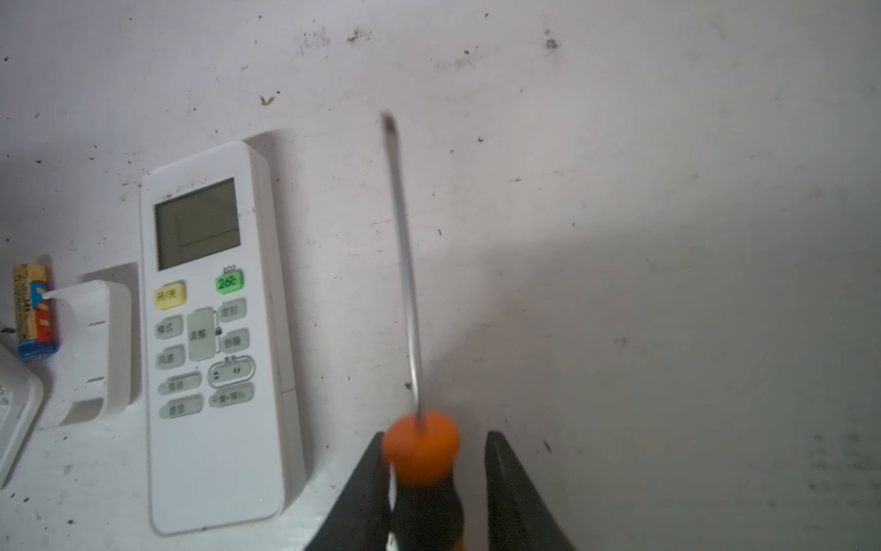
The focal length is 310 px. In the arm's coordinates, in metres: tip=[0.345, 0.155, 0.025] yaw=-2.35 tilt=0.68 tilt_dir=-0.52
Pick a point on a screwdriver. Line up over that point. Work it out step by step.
Screwdriver: pixel (420, 442)
Where the gripper would land: (435, 447)
Offset right in the picture ≈ -0.001 m
Offset up in the picture ≈ 0.006 m
Picture right, in the arm's axes = (cos(yaw), sin(yaw)) = (cos(-2.35), sin(-2.35)) = (-0.703, -0.711)
Picture up, in the arm's axes = (-sin(yaw), cos(yaw)) = (0.711, -0.703)
Move = offset right × picture right + offset up × picture up = -0.001 × (-0.703, -0.711) + 0.006 × (0.711, -0.703) = (0.005, -0.004) m
Goal = tip + move = (0.345, 0.155) + (0.005, -0.004) = (0.350, 0.151) m
Length of the move = √(0.005² + (-0.004)²) = 0.006 m
Already lined up (within 0.02 m)? 0.006 < 0.02, so yes
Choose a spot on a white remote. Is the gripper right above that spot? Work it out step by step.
White remote: pixel (227, 473)
Where the gripper would land: (435, 447)
Offset right in the picture ≈ -0.071 m
Offset up in the picture ≈ -0.011 m
Picture right, in the arm's axes = (cos(yaw), sin(yaw)) = (cos(-2.35), sin(-2.35)) = (-0.703, -0.711)
Picture up, in the arm's axes = (-sin(yaw), cos(yaw)) = (0.711, -0.703)
Move = offset right × picture right + offset up × picture up = -0.071 × (-0.703, -0.711) + (-0.011) × (0.711, -0.703) = (0.042, 0.058) m
Goal = tip + move = (0.345, 0.155) + (0.042, 0.058) = (0.387, 0.213) m
Length of the move = √(0.042² + 0.058²) = 0.072 m
Lined up (within 0.02 m)? 0.072 ≥ 0.02, so no
